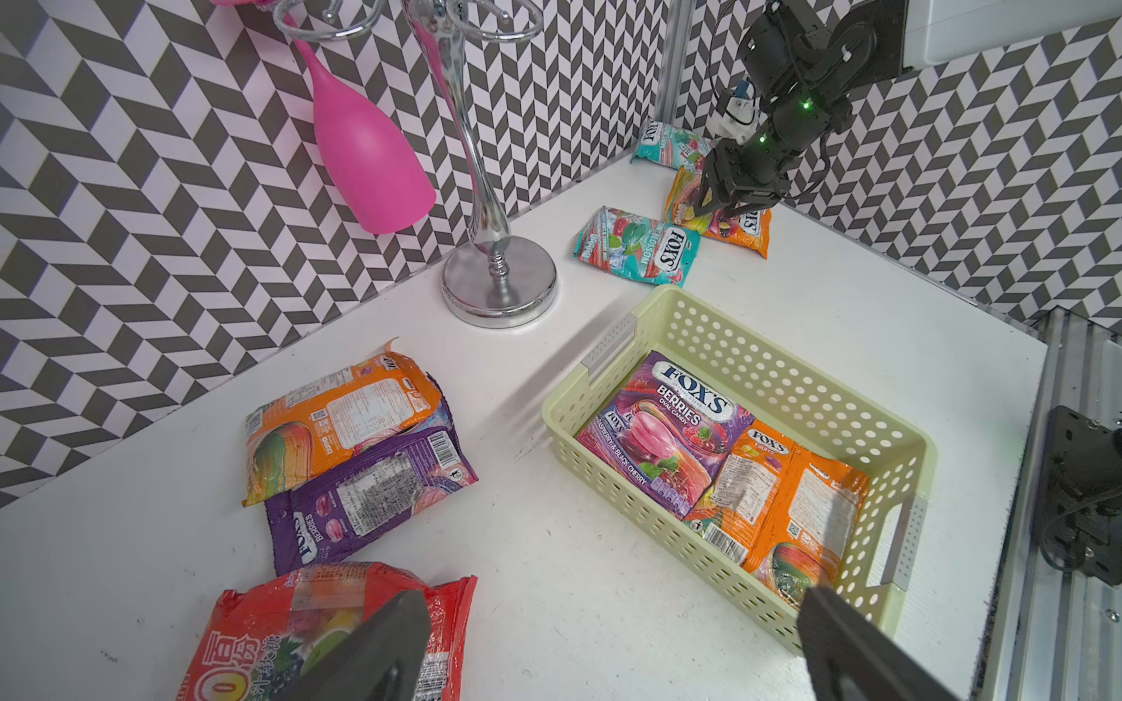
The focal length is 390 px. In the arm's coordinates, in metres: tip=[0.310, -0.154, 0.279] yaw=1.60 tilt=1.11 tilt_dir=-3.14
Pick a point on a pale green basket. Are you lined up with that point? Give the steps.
Pale green basket: at (792, 395)
Spot straight below the gripper: (577, 658)
Gap right in the picture ≈ 0.213 m
Gap up in the picture ≈ 0.206 m
Picture right, in the arm's axes = (cos(yaw), sin(yaw)) = (cos(1.60), sin(1.60)) = (-0.029, 1.000)
Picture up, in the arm's axes = (-sin(yaw), cos(yaw)) = (-1.000, -0.029)
Move = gap right × picture right + gap up × picture up = 0.213 × (-0.029, 1.000) + 0.206 × (-1.000, -0.029) = (-0.212, 0.207) m
New position = tip + move = (0.310, -0.154) + (-0.212, 0.207) = (0.098, 0.053) m
Length of the move = √((-0.212)² + 0.207²) = 0.296 m
Lined up (within 0.02 m)? 0.296 ≥ 0.02, so no
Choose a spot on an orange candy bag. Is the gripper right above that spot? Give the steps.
Orange candy bag: at (726, 517)
Spot straight below the gripper: (577, 658)
Gap right in the picture ≈ 0.131 m
Gap up in the picture ≈ 0.098 m
Picture right, in the arm's axes = (cos(yaw), sin(yaw)) = (cos(1.60), sin(1.60)) = (-0.029, 1.000)
Picture up, in the arm's axes = (-sin(yaw), cos(yaw)) = (-1.000, -0.029)
Move = gap right × picture right + gap up × picture up = 0.131 × (-0.029, 1.000) + 0.098 × (-1.000, -0.029) = (-0.102, 0.128) m
New position = tip + move = (0.310, -0.154) + (-0.102, 0.128) = (0.208, -0.026) m
Length of the move = √((-0.102)² + 0.128²) = 0.164 m
Lined up (within 0.02 m)? 0.164 ≥ 0.02, so no
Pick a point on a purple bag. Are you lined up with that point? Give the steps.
Purple bag: at (364, 498)
Spot straight below the gripper: (577, 658)
Gap right in the picture ≈ -0.188 m
Gap up in the picture ≈ 0.107 m
Picture right, in the arm's axes = (cos(yaw), sin(yaw)) = (cos(1.60), sin(1.60)) = (-0.029, 1.000)
Picture up, in the arm's axes = (-sin(yaw), cos(yaw)) = (-1.000, -0.029)
Move = gap right × picture right + gap up × picture up = -0.188 × (-0.029, 1.000) + 0.107 × (-1.000, -0.029) = (-0.102, -0.191) m
New position = tip + move = (0.310, -0.154) + (-0.102, -0.191) = (0.208, -0.345) m
Length of the move = √((-0.102)² + (-0.191)²) = 0.217 m
Lined up (within 0.02 m)? 0.217 ≥ 0.02, so no
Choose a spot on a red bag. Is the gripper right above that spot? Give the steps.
Red bag: at (274, 629)
Spot straight below the gripper: (577, 658)
Gap right in the picture ≈ -0.203 m
Gap up in the picture ≈ 0.012 m
Picture right, in the arm's axes = (cos(yaw), sin(yaw)) = (cos(1.60), sin(1.60)) = (-0.029, 1.000)
Picture up, in the arm's axes = (-sin(yaw), cos(yaw)) = (-1.000, -0.029)
Move = gap right × picture right + gap up × picture up = -0.203 × (-0.029, 1.000) + 0.012 × (-1.000, -0.029) = (-0.006, -0.203) m
New position = tip + move = (0.310, -0.154) + (-0.006, -0.203) = (0.304, -0.357) m
Length of the move = √((-0.006)² + (-0.203)²) = 0.203 m
Lined up (within 0.02 m)? 0.203 ≥ 0.02, so no
